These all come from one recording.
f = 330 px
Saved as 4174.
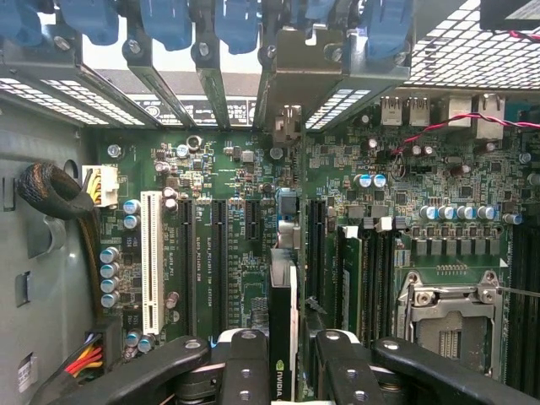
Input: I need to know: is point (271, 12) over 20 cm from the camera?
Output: no
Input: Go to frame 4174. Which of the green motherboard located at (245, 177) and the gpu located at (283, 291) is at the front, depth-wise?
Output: gpu
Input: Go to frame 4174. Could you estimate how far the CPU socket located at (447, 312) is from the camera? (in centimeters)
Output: 22.2
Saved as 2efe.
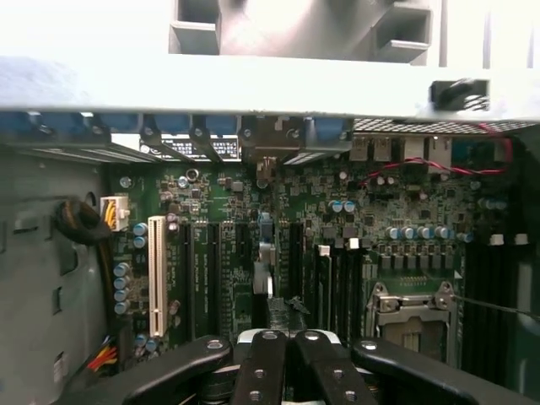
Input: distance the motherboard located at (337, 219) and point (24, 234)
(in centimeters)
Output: 19.7
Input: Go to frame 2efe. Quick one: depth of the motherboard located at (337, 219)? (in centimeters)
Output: 25.6
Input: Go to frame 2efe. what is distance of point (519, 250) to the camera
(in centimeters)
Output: 26.6
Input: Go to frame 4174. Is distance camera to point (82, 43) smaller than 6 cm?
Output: no
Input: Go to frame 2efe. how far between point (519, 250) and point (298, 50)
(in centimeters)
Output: 24.0
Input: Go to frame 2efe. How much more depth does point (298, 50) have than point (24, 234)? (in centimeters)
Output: 10.3
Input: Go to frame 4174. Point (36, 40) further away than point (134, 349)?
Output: no
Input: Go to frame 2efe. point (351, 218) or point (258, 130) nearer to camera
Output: point (258, 130)
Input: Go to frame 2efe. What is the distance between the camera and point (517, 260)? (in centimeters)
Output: 26.8
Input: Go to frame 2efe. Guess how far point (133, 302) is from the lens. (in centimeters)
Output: 24.7
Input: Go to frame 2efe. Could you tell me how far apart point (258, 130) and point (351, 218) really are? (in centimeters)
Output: 14.1
